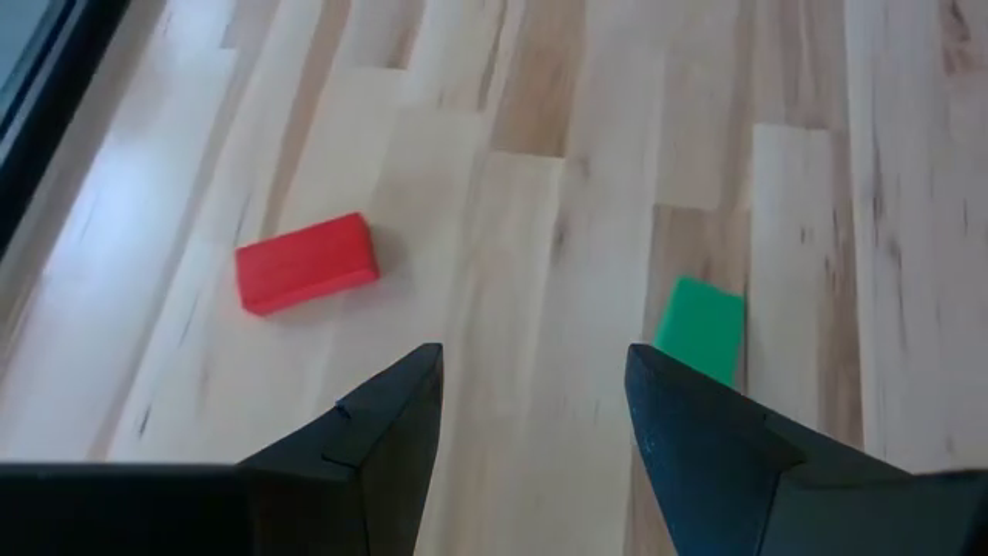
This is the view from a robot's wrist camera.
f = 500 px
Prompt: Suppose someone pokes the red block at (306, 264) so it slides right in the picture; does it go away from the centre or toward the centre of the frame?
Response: toward the centre

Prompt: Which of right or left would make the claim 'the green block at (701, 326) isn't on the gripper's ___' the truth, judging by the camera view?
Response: left

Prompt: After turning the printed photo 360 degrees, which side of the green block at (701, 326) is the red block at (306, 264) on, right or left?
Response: left

